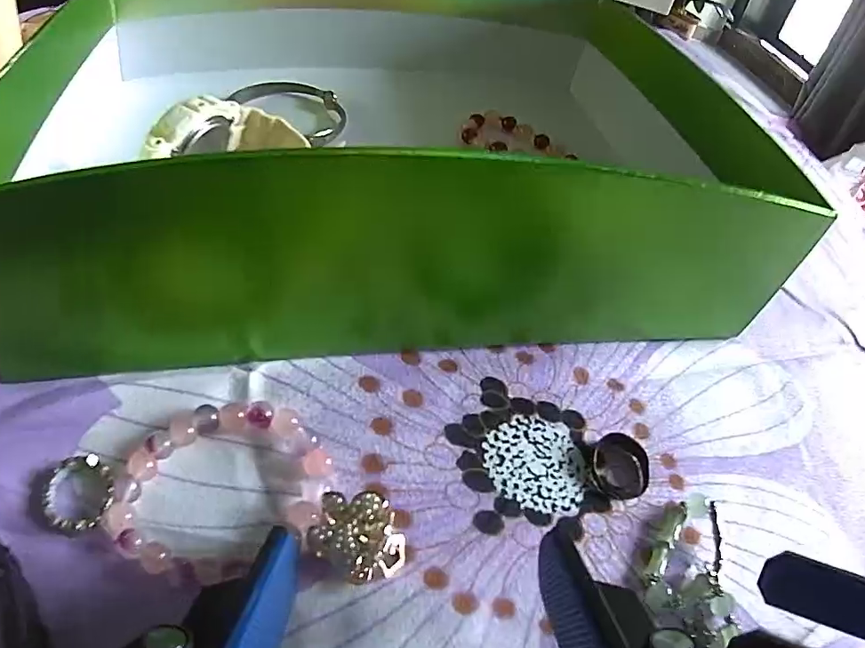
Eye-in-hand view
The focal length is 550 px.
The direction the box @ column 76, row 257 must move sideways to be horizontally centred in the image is right.
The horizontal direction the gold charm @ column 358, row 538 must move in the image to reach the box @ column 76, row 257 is left.
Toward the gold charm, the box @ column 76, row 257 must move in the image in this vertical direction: down.
